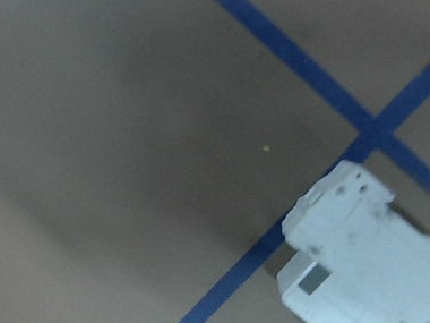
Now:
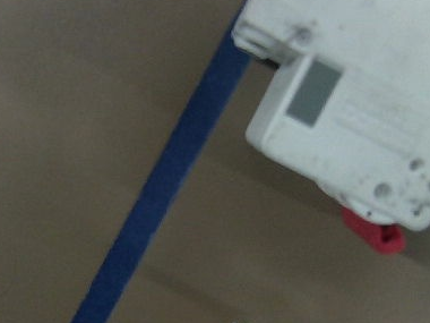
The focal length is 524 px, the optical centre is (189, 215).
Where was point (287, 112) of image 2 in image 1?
[298, 285]
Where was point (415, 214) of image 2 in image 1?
out of view
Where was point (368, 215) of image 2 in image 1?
out of view
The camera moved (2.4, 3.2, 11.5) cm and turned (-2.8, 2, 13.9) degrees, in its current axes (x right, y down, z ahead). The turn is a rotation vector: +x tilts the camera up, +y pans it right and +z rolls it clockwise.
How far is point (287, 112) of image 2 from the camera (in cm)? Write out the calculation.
In image 1: (298, 285)
Lens distortion: small
Corrected for the turn = (298, 285) rotated by (2.8, -2, -13.9) degrees = (289, 233)
Parallax in y = 233 - 112 = 121 px
Pixels from centre = 233 - 215 = 18 px
Depth = (focal length * move down - pixels from centre * move ahead) / parallax = (524 * 3.2 - 18 * 11.5) / 121 = (1676.8 - 207) / 121 = 1469.8 / 121 = 12.1 cm
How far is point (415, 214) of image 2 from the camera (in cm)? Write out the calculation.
In image 1: out of view, so can't triangulate
Depth: about 13.6 cm
